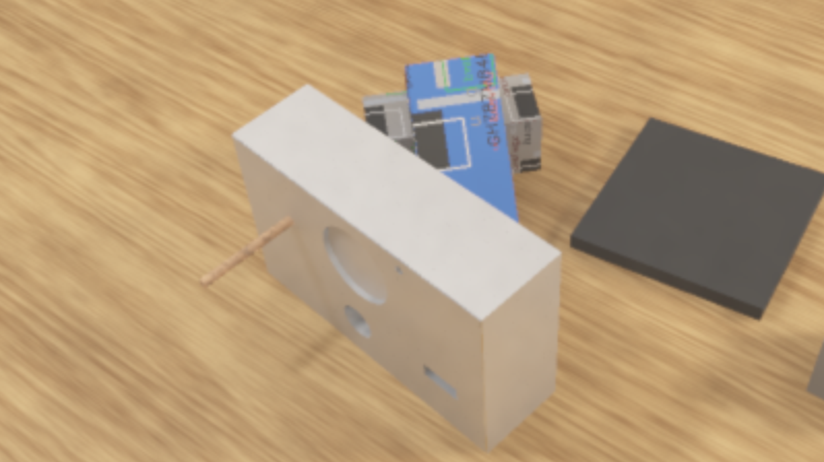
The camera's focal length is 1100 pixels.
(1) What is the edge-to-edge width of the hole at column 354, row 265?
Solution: 4.2 centimeters
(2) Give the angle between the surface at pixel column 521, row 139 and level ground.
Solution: 90°
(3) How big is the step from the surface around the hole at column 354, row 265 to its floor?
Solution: 0.3 centimeters
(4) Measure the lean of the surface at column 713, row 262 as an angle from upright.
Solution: 90°
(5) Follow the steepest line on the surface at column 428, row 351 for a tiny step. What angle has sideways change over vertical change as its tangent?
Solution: 0°
